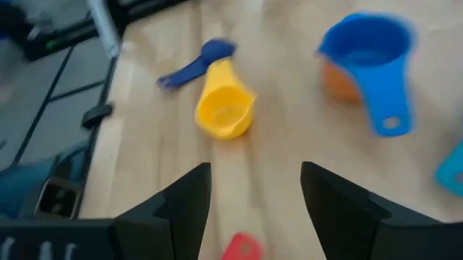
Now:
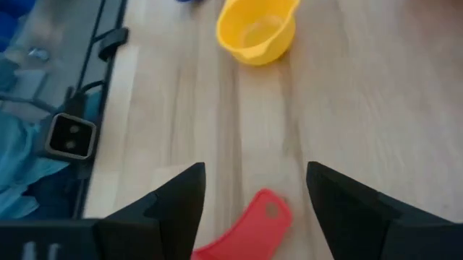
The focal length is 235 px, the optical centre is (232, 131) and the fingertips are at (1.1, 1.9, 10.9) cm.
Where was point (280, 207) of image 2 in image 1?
[251, 246]
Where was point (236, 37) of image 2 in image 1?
[210, 118]
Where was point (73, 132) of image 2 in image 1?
[59, 197]
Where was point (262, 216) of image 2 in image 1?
[238, 254]
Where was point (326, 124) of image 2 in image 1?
[280, 183]
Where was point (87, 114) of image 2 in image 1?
[71, 179]
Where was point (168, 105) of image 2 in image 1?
[152, 170]
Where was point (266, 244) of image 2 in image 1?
out of view
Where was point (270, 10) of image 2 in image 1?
[235, 101]
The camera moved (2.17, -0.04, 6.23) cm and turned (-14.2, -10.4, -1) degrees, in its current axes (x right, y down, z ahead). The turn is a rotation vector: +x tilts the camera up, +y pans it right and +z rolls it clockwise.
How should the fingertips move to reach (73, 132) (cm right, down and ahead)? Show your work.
In image 1: (59, 197)
Lens distortion: small
Without the rotation = (59, 197) rotated by (14.2, 10.4, 1) degrees = (121, 131)
Shift in x = 121 - 73 = 48 px
Pixels from centre = 121 - 232 = -111 px
Depth = (focal length · move right - pixels from centre · move ahead) / shift = (235 · 2.17 - (-111) · 6.23) / 48 = (509.95 - (-691.53)) / 48 = 1201.48 / 48 = 25.0 cm
Right of the camera ≈ -17.1 cm
Down from the camera ≈ 0.1 cm
Offset = (right, down, depth) - fingertips = (-17.1, 0.1, 25.0) - (1.1, 1.9, 10.9) = (-18.2, -1.8, 14.1) cm
Is that point where the fingertips would close? no
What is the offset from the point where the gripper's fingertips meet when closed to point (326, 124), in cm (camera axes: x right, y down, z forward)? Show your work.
In image 1: (280, 183)
Lens distortion: small
Without the rotation = (280, 183) rotated by (14.2, 10.4, 1) degrees = (325, 126)
Shift in y = 126 - 124 = 2 px, too small to triangulate
Depth ≈ 16.4 cm
Right of the camera = (x - centre x) · depth / focal length = (326 - 232) · 16.4 / 235 = 6.6 cm
Down from the camera = (y - centre y) · depth / focal length = (124 - 131) · 16.4 / 235 = -0.5 cm
Offset = (right, down, depth) - fingertips = (6.6, -0.5, 16.4) - (1.1, 1.9, 10.9) = (5.5, -2.4, 5.5) cm
Is that point where the fingertips would close? no
